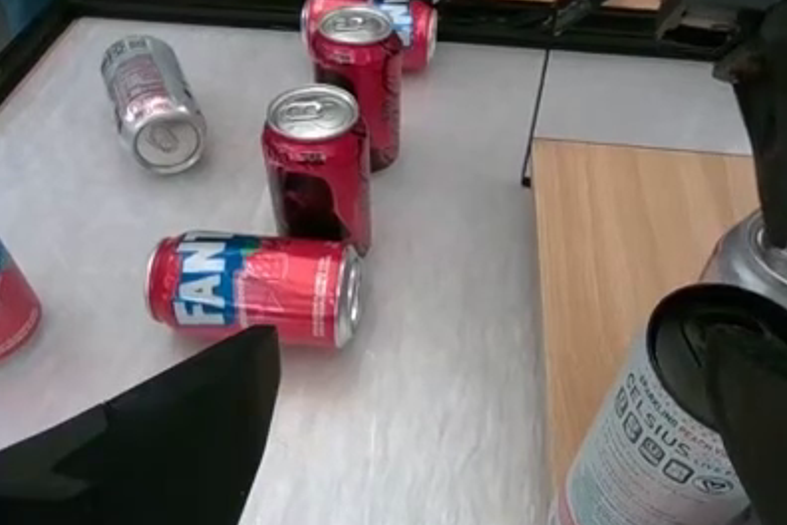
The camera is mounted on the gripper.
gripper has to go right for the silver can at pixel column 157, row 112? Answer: Nope
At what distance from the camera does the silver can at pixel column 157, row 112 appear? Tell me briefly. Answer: Estimated at 478 mm.
